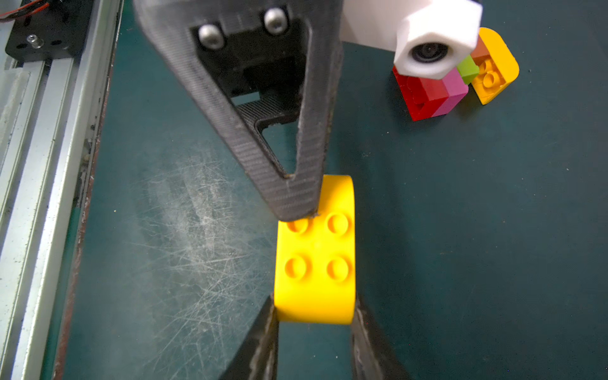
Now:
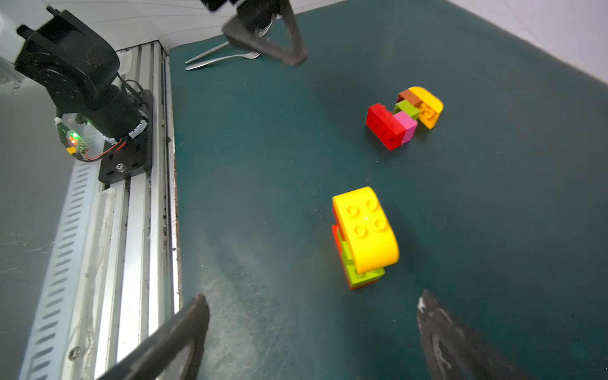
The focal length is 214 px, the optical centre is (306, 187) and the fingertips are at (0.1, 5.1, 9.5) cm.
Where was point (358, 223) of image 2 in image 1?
[300, 249]
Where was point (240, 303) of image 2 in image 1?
[151, 274]
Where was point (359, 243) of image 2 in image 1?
[289, 293]
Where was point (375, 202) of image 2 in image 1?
[346, 219]
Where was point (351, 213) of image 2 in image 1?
[297, 231]
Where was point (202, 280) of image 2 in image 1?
[112, 231]
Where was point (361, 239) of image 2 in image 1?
[295, 284]
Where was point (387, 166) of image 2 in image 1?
[401, 142]
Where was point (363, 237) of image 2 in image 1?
[300, 280]
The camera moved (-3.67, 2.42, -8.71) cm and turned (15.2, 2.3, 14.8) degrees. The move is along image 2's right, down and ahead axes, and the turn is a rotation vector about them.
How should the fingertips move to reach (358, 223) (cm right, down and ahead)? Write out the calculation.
In image 1: (300, 249)
Lens distortion: small
Corrected for the turn = (300, 249) rotated by (-15.2, -2.3, -14.8) degrees = (316, 317)
Shift in y = 317 − 223 = 94 px
Pixels from centre = 317 − 187 = 130 px
Depth = (focal length × move down − pixels from centre × move ahead) ÷ shift = (214 × 2.42 − 130 × (-8.71)) ÷ 94 = (517.88 − (-1132.3)) ÷ 94 = 1650.18 ÷ 94 = 17.6 cm
Right of the camera ≈ 4.2 cm
Down from the camera ≈ 2.8 cm
From the fingertips = (right, down, depth) − fingertips = (4.2, 2.8, 17.6) − (0.1, 5.1, 9.5) = (4.1, -2.3, 8.1) cm
Is that point where the fingertips would close? no
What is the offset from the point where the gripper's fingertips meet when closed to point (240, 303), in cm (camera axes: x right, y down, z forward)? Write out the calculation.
In image 1: (151, 274)
Lens distortion: small
Corrected for the turn = (151, 274) rotated by (-15.2, -2.3, -14.8) degrees = (147, 405)
Shift in y = 405 − 303 = 102 px
Pixels from centre = 405 − 187 = 218 px
Depth = (focal length × move down − pixels from centre × move ahead) ÷ shift = (214 × 2.42 − 218 × (-8.71)) ÷ 102 = (517.88 − (-1898.78)) ÷ 102 = 2416.66 ÷ 102 = 23.7 cm
Right of the camera ≈ -7.4 cm
Down from the camera ≈ 12.0 cm
From the fingertips = (right, down, depth) − fingertips = (-7.4, 12.0, 23.7) − (0.1, 5.1, 9.5) = (-7.5, 6.9, 14.2) cm
Is that point where the fingertips would close? no
